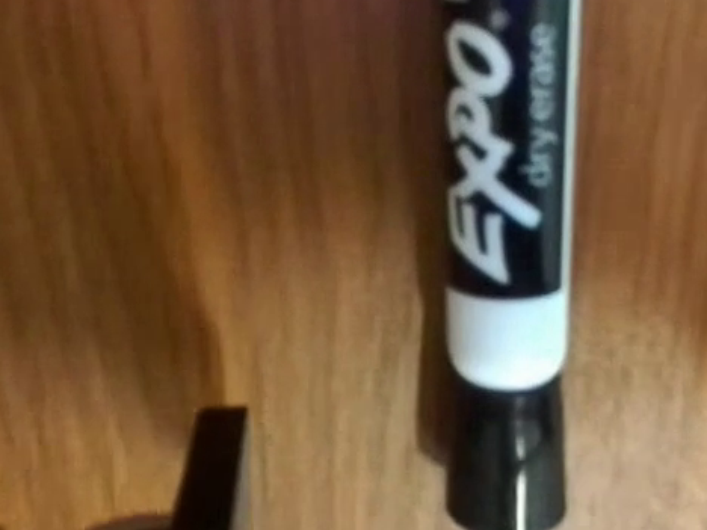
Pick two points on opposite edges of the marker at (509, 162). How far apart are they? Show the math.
True span ≈ 1.6 cm
Edges: (450, 162), (573, 162)
Span in the image = 573 - 450 = 123 px
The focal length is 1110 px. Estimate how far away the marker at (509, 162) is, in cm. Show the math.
Distance = focal length · true span / span in the image = 1110 · 1.6 / 123 = 14.4 cm
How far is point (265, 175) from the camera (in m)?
0.16
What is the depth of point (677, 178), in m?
0.16
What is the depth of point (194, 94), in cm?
15.3
